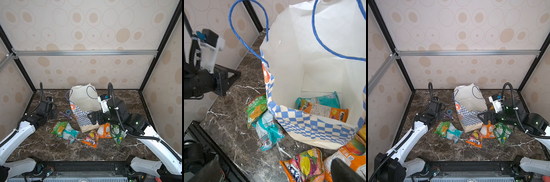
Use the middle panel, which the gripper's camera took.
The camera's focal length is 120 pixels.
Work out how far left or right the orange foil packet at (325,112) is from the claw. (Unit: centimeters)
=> 16.0 right
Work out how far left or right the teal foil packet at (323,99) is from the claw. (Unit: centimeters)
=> 17.4 right
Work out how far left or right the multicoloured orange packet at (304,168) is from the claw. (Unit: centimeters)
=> 7.8 right
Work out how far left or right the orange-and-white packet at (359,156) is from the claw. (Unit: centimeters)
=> 21.4 right
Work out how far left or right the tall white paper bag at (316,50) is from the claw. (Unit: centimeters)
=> 13.7 right
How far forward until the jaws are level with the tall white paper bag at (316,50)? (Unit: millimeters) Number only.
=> 359
